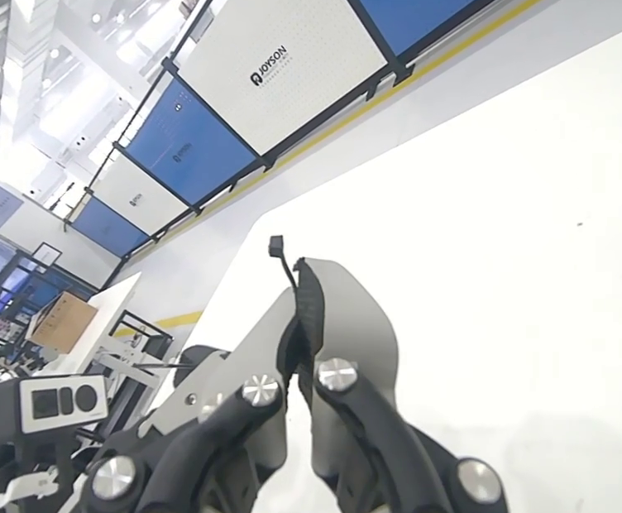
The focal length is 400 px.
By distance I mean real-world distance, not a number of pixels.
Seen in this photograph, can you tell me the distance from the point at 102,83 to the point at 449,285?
6.179m

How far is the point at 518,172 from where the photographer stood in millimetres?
333

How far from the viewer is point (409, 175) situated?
0.449m

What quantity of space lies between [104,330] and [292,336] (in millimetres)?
1481

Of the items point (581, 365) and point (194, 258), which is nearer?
point (581, 365)

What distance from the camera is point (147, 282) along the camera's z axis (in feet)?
11.252

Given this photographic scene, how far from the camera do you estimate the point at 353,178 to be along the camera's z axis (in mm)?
546

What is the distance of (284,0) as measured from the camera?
216.9 cm

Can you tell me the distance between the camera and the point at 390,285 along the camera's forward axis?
1.169 ft

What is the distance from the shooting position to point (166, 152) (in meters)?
3.225

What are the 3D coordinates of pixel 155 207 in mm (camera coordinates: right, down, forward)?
(-1519, -472, 3749)

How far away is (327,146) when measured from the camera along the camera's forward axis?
2395 mm

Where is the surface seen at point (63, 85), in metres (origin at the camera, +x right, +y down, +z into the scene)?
(-3.235, -2.213, 5.064)

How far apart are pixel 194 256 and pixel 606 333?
9.520 ft

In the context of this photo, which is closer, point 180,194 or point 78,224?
point 180,194

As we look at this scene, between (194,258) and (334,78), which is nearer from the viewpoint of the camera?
(334,78)

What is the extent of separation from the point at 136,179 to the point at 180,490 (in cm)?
388.5

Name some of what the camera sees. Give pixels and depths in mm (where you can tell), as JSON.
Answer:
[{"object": "zip tie", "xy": [287, 266]}, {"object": "desk", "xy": [600, 290], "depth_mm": 226}]
